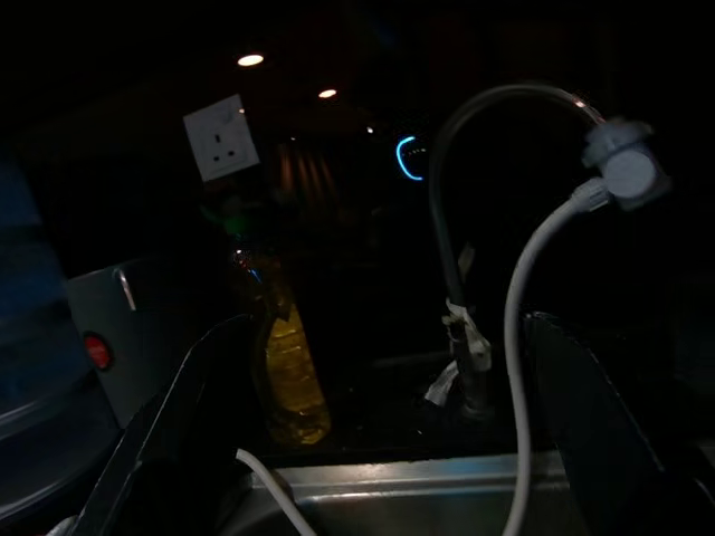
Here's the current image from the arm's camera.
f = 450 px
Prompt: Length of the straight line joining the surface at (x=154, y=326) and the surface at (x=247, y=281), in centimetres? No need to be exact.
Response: 11 centimetres.

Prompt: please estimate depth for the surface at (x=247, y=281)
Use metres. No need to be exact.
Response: 0.48 metres.

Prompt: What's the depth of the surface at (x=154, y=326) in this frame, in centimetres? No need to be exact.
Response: 47 centimetres.

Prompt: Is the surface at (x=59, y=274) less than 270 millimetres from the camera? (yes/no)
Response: No.

